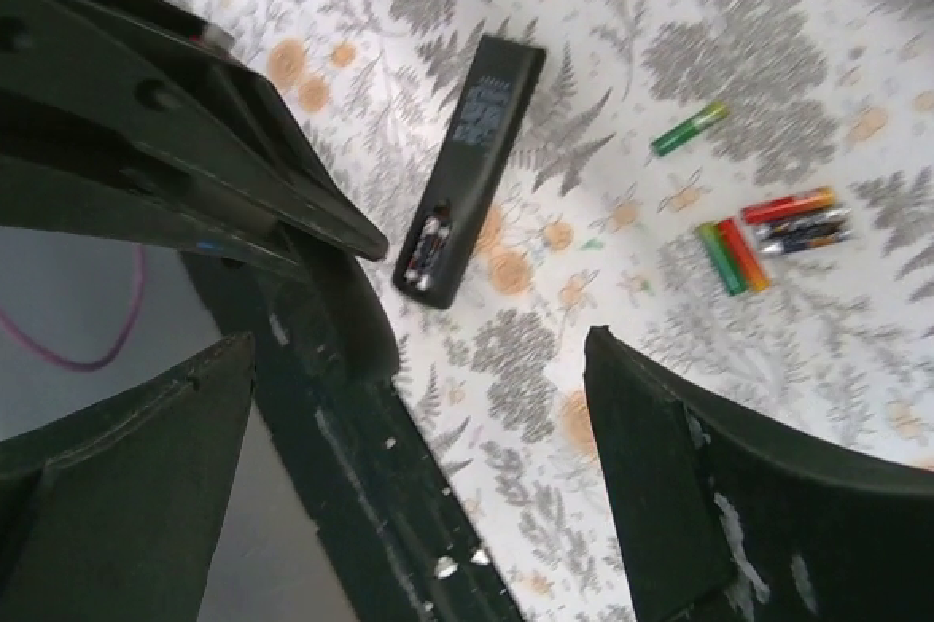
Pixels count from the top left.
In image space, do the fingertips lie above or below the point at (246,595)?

The fingertips appear above the point at (246,595) in the image.

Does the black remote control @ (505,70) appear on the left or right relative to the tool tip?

Confirmed: right.

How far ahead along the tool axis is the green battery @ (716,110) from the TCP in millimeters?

I'd say 210 mm.

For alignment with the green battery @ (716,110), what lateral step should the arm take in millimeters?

Just about 164 mm to the right.

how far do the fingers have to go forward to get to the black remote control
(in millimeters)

Close to 270 mm.

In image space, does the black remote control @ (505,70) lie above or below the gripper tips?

In the frame, the black remote control @ (505,70) is above the gripper tips.

